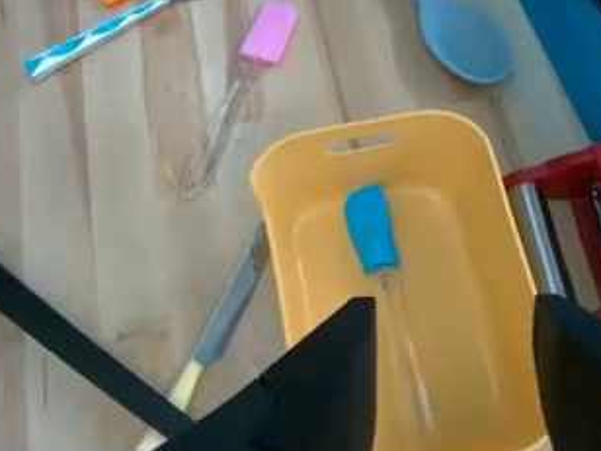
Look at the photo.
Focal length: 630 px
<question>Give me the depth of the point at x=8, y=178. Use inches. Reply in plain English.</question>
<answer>In this image, the depth of the point at x=8, y=178 is roughly 19.0 inches.</answer>
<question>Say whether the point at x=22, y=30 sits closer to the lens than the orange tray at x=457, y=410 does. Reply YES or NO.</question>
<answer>NO.</answer>
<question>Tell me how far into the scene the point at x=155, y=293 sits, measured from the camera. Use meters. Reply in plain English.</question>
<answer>From the viewpoint of this photo, the point at x=155, y=293 is 0.438 meters away.</answer>
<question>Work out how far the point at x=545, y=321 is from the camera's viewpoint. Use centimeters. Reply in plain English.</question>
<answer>The camera is separated from the point at x=545, y=321 by 9.1 centimeters.</answer>
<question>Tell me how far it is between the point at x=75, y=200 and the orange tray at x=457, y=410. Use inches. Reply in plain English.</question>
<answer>The estimated distance from the orange tray at x=457, y=410 to the point at x=75, y=200 is 11.6 inches.</answer>
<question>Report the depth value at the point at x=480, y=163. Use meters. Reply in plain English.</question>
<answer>The point at x=480, y=163 sits 0.380 meters from the camera.</answer>
